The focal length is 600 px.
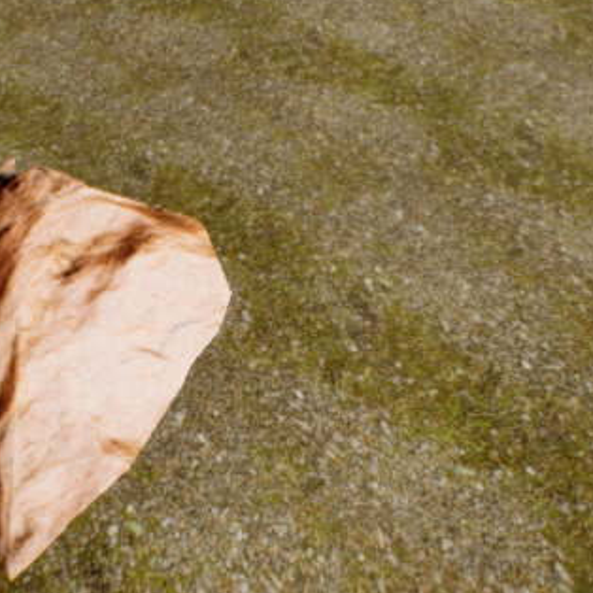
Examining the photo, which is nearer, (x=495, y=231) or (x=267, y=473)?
(x=267, y=473)

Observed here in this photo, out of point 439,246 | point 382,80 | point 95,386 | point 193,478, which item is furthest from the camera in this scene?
point 382,80

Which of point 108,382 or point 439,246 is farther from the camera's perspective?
point 439,246

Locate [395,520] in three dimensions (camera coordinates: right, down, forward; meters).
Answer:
(0.71, 1.64, 4.33)

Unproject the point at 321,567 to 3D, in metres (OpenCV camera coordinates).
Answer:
(0.17, 1.87, 4.02)

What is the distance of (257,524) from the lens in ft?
13.5

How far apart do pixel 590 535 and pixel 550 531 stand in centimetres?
27

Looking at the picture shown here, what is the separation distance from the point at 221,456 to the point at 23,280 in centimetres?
231

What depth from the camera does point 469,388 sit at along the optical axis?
16.7 feet

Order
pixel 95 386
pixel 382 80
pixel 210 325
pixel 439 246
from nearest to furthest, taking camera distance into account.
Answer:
pixel 95 386, pixel 210 325, pixel 439 246, pixel 382 80

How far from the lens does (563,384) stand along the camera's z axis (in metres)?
5.13

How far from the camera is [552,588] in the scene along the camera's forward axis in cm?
417

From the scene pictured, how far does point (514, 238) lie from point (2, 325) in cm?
476

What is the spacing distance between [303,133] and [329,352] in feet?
9.74

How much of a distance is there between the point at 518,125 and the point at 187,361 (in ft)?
15.5

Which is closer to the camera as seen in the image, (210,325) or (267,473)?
(267,473)

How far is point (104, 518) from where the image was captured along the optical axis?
403 centimetres

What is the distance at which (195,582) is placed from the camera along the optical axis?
3.80 metres

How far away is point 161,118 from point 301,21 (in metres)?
2.60

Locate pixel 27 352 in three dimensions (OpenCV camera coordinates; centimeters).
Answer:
(-213, 45, 457)

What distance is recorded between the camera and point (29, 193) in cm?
609

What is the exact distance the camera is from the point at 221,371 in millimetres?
4894

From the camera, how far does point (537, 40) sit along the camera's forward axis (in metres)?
8.41
